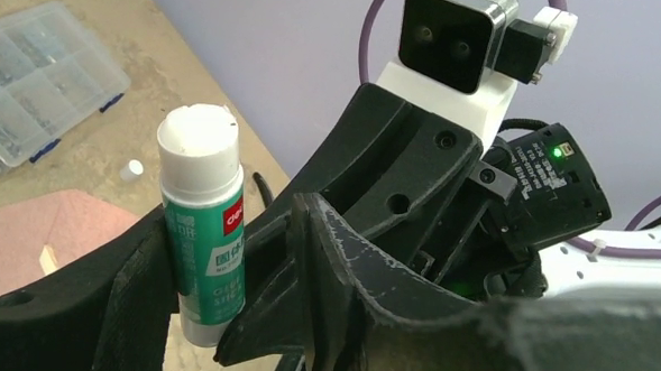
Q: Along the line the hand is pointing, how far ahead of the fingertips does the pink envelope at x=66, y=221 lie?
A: Still 16.7 cm.
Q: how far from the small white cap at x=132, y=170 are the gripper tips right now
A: About 45.0 cm from the small white cap at x=132, y=170.
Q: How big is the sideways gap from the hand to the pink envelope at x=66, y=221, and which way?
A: It's 19.8 cm to the left.
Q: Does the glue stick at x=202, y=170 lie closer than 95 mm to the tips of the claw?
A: Yep
